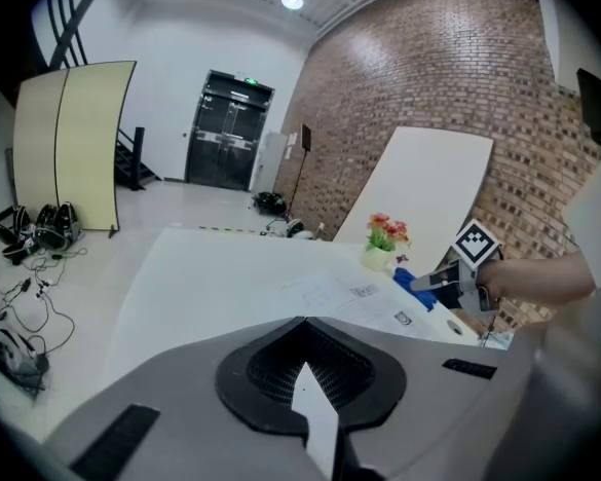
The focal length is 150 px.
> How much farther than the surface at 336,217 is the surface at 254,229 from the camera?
~0.42 m.
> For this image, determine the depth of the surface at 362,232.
~1.28 m.
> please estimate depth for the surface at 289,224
~2.19 m.
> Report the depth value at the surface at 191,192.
~3.19 m.
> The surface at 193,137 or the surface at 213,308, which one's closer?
The surface at 213,308.
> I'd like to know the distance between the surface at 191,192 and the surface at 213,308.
~4.05 m.
